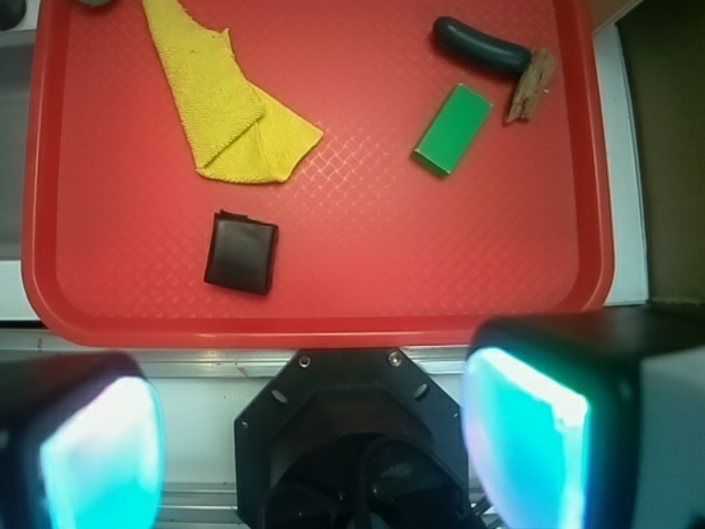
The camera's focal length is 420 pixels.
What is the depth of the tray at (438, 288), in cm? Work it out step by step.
Actual size ≈ 40.1 cm
Edges: (28, 139), (602, 139)
Apparent size = 602 - 28 = 574 px
Depth = focal length × actual size / apparent size = 420 × 40.1 / 574 = 29.3 cm
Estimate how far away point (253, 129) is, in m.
0.291
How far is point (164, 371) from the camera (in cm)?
28.6
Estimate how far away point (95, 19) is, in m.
0.300
